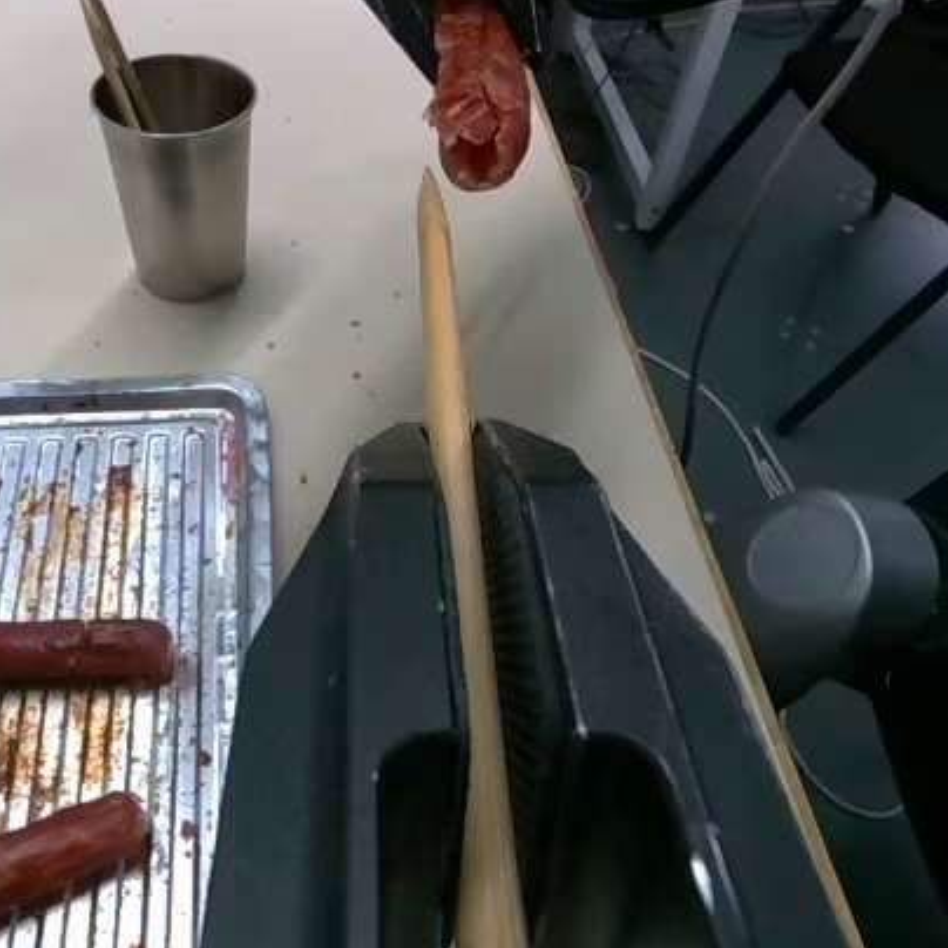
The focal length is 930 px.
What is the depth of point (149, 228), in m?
0.357
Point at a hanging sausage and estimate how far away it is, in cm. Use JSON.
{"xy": [479, 73], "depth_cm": 17.4}
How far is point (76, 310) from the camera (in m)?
0.376
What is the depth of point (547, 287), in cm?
40.7
